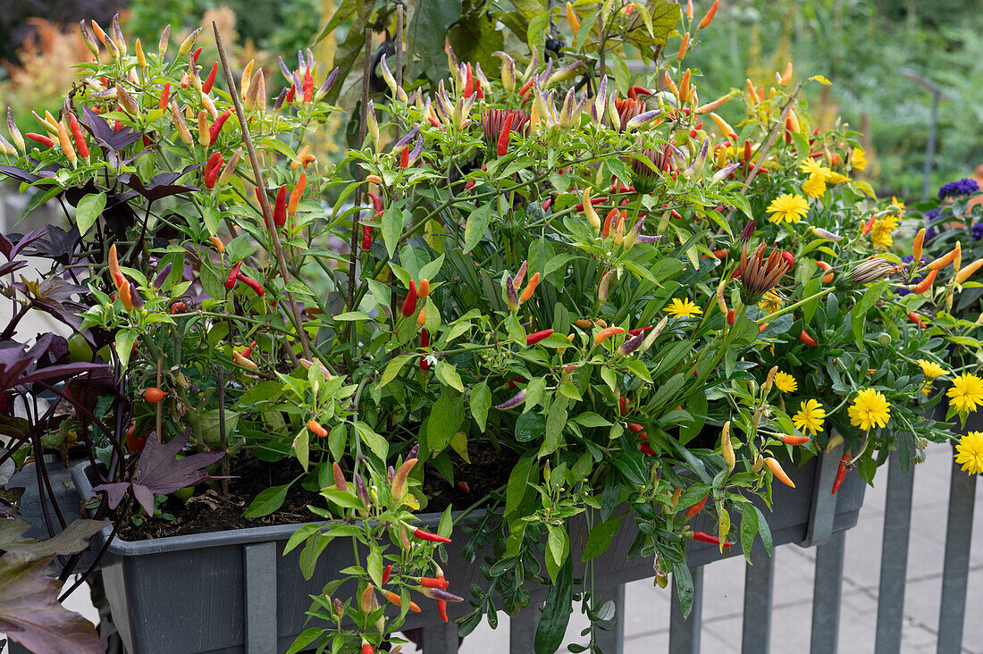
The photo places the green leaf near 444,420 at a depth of 1114 mm.
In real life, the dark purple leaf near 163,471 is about 109 mm long.
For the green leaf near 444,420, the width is 26 mm.
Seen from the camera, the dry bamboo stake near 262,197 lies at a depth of 1101 mm.
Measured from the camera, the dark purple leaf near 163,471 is 1095 mm away.
